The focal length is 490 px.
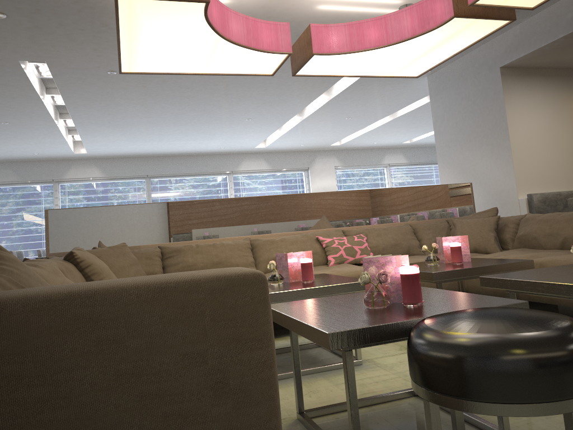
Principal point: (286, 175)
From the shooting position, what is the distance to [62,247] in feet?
12.0

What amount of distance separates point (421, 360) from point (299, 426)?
2.69ft

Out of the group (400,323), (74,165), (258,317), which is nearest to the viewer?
(258,317)

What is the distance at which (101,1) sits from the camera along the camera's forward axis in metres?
3.67

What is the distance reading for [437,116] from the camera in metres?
6.15

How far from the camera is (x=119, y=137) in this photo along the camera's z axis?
324 inches

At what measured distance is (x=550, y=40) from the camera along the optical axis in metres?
4.48

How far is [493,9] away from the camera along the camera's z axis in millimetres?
3109

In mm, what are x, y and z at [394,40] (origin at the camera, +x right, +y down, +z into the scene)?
(738, -931, 3388)

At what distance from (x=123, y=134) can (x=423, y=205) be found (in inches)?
208

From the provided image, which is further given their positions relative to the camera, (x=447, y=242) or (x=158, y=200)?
(x=158, y=200)

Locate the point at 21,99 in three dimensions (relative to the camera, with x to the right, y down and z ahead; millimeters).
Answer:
(-3110, -893, 5807)

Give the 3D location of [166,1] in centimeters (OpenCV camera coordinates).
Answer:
(-61, -89, 253)

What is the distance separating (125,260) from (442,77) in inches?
173

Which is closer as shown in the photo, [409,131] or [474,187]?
[474,187]

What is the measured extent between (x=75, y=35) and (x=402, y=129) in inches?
269

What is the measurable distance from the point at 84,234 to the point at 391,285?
275cm

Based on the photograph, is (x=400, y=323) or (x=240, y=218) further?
(x=240, y=218)

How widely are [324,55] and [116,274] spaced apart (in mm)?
2039

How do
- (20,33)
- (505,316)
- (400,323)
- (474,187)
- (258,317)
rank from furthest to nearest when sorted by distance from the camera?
1. (474,187)
2. (20,33)
3. (400,323)
4. (505,316)
5. (258,317)

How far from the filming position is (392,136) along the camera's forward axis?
10.5m

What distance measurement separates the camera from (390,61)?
3781mm

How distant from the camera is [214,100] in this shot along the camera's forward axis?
21.5 ft
